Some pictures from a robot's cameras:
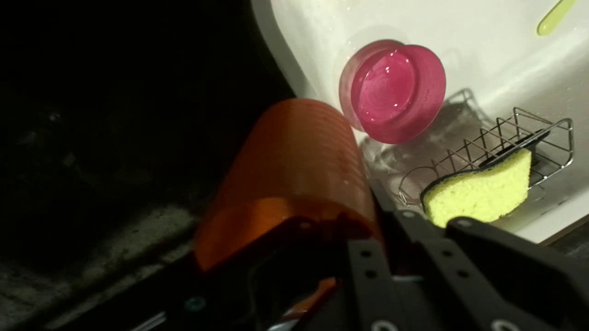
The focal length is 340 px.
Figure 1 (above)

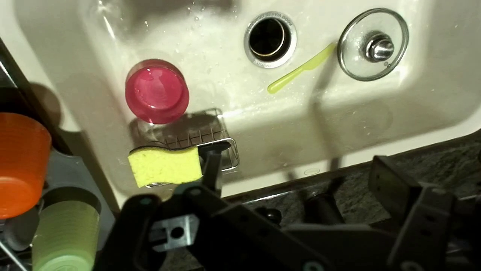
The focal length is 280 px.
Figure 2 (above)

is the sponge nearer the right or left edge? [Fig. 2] left
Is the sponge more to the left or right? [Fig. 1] right
